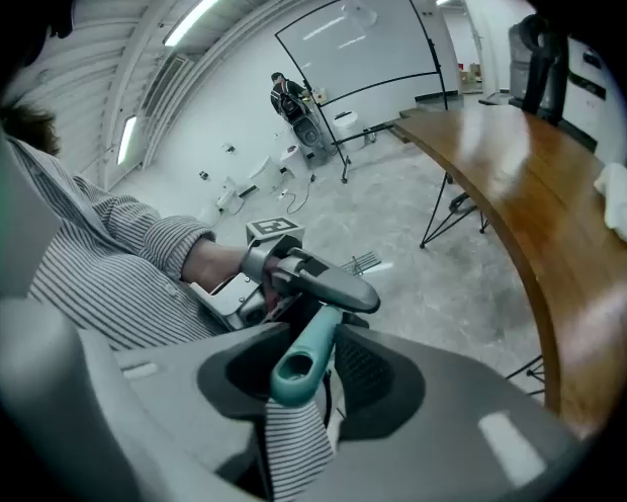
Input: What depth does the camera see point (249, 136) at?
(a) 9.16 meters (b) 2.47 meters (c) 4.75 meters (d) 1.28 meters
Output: (b) 2.47 meters
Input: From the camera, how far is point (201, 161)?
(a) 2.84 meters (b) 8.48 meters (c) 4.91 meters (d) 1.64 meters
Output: (a) 2.84 meters
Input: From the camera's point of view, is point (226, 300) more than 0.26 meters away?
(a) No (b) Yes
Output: (a) No
